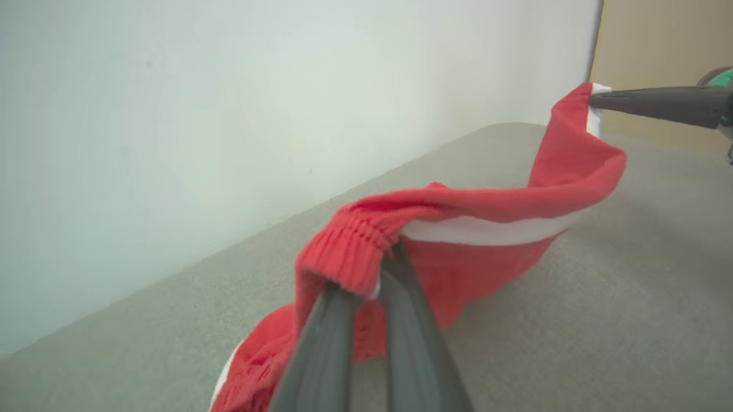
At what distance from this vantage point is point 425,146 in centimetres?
74.4

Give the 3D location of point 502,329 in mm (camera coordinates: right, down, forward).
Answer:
(107, 88, 217)

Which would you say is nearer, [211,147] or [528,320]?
[528,320]

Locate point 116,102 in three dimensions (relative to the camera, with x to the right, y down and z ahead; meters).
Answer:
(-0.360, -0.168, 0.381)

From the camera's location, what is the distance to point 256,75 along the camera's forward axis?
18.56 inches

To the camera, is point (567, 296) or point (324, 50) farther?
point (324, 50)

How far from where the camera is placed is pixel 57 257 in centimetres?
39.6

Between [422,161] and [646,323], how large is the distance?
0.420 m

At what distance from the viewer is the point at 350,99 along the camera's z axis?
584 mm

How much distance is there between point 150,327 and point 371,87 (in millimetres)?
564

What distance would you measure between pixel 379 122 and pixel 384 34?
7.10 inches

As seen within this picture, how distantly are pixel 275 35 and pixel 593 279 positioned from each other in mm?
565

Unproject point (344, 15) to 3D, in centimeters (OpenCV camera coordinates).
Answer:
(-4.4, -39.1, 52.1)

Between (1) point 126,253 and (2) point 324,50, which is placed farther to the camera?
(2) point 324,50

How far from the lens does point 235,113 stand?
18.60 inches

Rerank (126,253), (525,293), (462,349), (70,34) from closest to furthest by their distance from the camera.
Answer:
(462,349)
(525,293)
(70,34)
(126,253)

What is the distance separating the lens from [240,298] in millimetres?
283

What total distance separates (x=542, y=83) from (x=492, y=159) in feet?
2.297

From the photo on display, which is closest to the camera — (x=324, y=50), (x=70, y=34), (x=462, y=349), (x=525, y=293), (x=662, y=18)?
(x=462, y=349)

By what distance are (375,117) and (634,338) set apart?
0.569 meters

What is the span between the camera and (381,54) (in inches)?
23.28

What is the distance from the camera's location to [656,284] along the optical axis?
236 millimetres

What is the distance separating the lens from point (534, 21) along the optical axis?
83.5 centimetres
